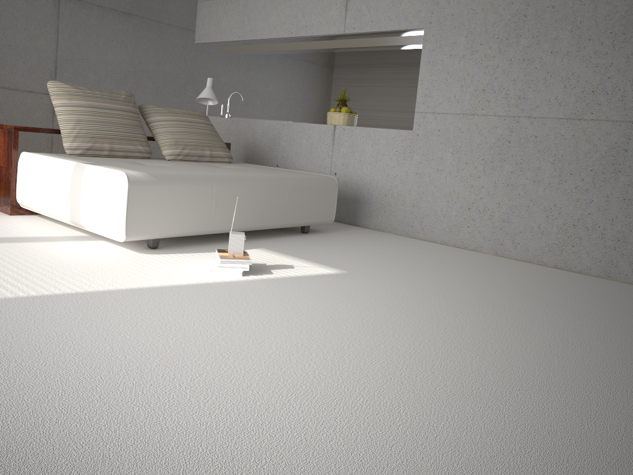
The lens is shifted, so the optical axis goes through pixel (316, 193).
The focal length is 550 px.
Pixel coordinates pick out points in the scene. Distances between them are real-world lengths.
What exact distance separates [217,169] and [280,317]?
220 centimetres

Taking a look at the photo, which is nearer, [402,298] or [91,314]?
[91,314]

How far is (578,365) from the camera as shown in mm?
2274

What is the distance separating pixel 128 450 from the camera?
1.38m

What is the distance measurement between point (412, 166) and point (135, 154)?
2526 mm

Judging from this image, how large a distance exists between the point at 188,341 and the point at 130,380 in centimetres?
39

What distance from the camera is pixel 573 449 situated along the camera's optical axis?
1.59 m

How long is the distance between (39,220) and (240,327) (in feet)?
8.89

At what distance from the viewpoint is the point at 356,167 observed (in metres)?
5.61

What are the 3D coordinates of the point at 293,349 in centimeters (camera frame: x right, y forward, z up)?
(-9, 215, -61)

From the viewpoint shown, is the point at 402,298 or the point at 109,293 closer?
the point at 109,293

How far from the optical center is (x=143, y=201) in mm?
3451

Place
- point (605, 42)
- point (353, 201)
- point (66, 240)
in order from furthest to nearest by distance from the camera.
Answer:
point (353, 201), point (605, 42), point (66, 240)

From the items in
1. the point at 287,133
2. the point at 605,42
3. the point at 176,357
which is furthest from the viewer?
the point at 287,133

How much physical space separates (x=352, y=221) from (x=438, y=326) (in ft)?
10.1

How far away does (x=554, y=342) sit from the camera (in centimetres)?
253

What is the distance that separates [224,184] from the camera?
3952mm

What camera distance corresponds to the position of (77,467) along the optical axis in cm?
129

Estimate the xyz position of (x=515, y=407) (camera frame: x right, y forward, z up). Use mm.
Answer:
(665, 1828, -714)

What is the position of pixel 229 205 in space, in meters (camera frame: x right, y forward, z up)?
(-0.64, 4.01, -0.09)

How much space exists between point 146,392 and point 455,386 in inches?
41.6

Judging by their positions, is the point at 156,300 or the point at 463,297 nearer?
the point at 156,300

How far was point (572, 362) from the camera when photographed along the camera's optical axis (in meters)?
2.30
